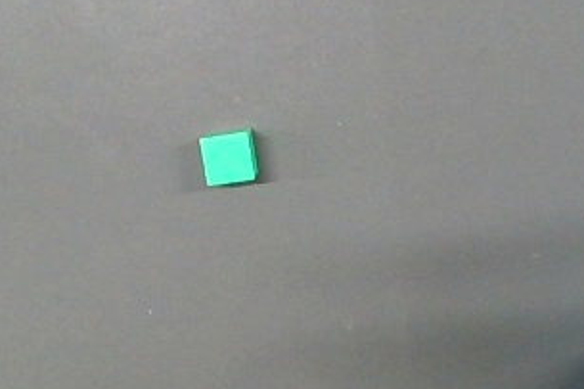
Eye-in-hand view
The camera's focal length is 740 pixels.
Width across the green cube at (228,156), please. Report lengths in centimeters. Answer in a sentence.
Side to side, the width of the green cube at (228,156) is about 4.0 centimeters.
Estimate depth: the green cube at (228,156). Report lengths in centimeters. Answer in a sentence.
The range from the camera to the green cube at (228,156) is 53.7 centimeters.
